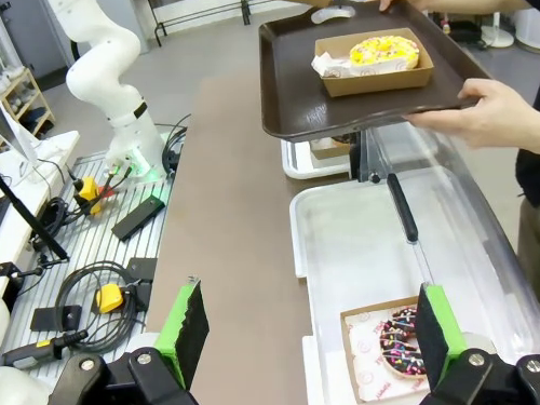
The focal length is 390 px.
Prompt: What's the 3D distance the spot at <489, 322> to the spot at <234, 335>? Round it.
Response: 36 cm

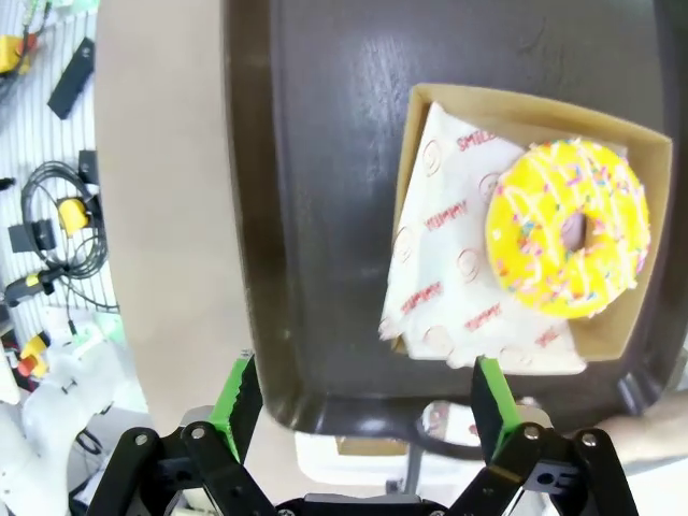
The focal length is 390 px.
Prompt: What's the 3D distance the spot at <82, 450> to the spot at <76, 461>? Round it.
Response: 15 cm

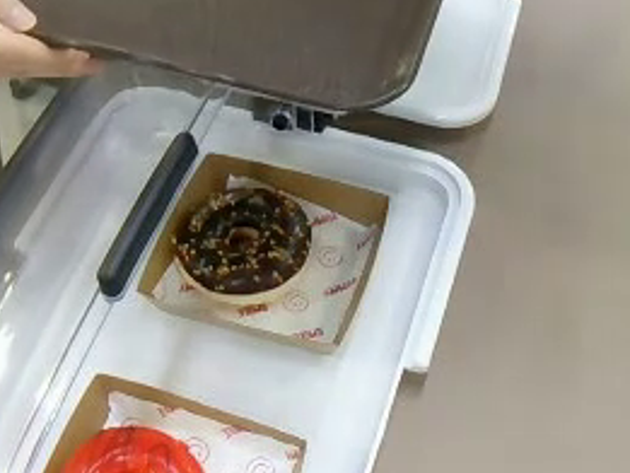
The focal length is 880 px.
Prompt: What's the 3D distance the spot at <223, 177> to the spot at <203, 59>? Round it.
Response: 19 cm

